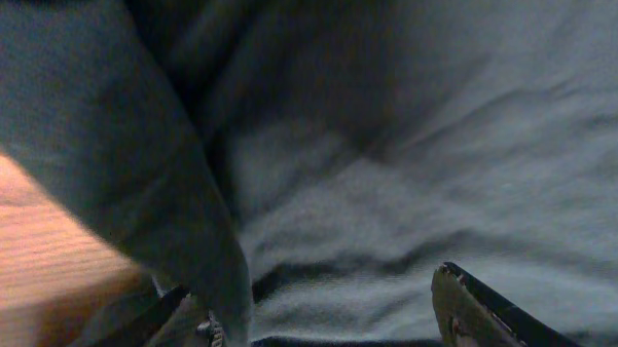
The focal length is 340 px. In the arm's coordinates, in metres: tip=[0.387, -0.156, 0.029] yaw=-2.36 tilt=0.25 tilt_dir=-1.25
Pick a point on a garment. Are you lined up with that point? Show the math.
Garment: at (409, 119)
Where the gripper would land: (318, 227)
Error right in the image ≈ 0.034 m
Error up in the image ≈ 0.043 m
Image right, in the arm's axes = (cos(yaw), sin(yaw)) = (cos(-2.36), sin(-2.36)) = (-0.710, -0.704)
Image up, in the arm's axes = (-sin(yaw), cos(yaw)) = (0.704, -0.710)
Move = error right × image right + error up × image up = 0.034 × (-0.710, -0.704) + 0.043 × (0.704, -0.710) = (0.006, -0.054) m
Target = tip + move = (0.387, -0.156) + (0.006, -0.054) = (0.393, -0.210) m
Distance to move = √(0.006² + (-0.054)²) = 0.054 m
Lined up (within 0.02 m)? 0.054 ≥ 0.02, so no
